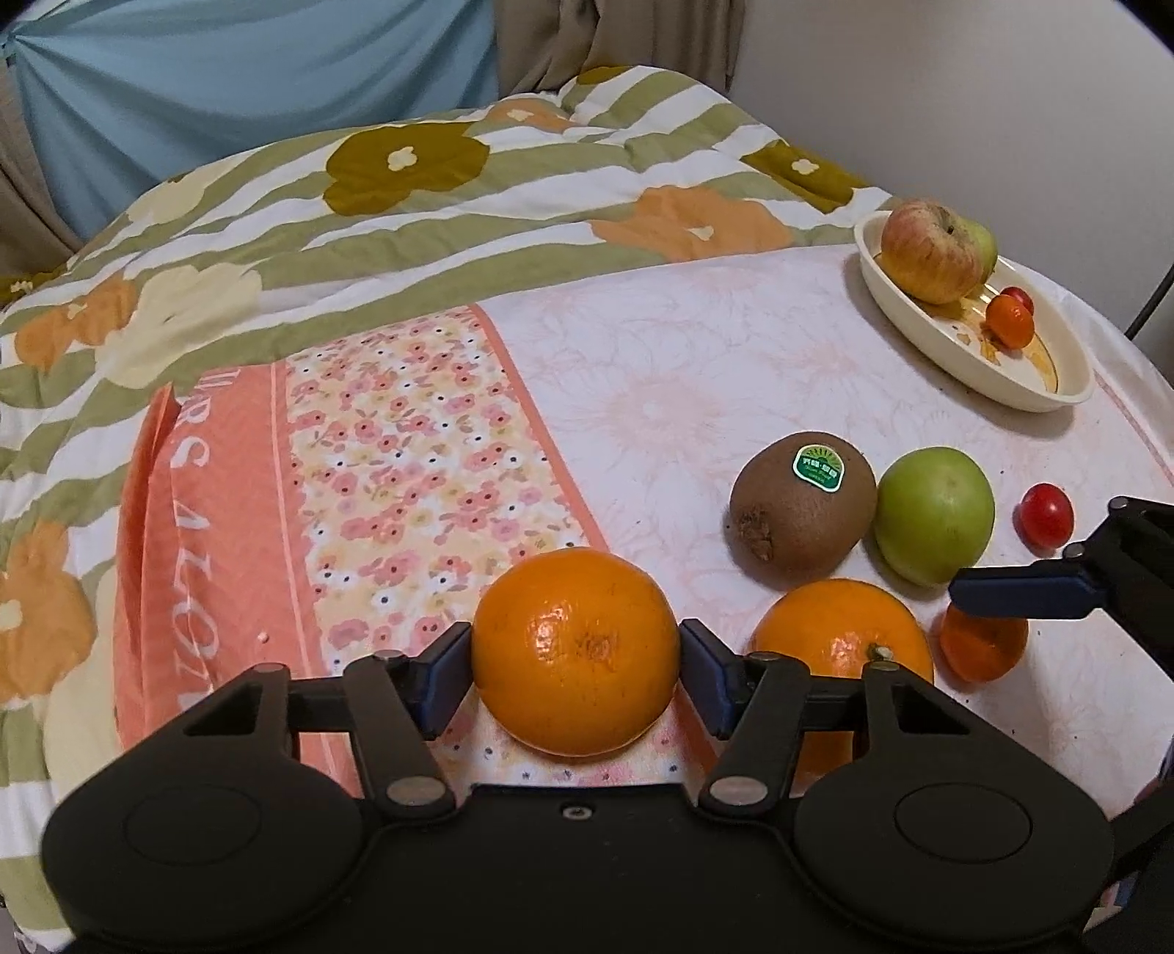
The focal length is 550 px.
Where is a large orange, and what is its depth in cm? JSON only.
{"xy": [577, 643], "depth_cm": 12.8}
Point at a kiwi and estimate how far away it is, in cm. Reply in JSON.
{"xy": [805, 498], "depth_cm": 16.9}
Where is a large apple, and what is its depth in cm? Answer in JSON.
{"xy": [931, 256], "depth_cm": 25.6}
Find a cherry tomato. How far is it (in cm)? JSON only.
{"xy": [1045, 521], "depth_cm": 19.0}
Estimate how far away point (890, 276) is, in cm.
29.5
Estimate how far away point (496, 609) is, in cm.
13.7
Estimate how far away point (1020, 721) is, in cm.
15.8
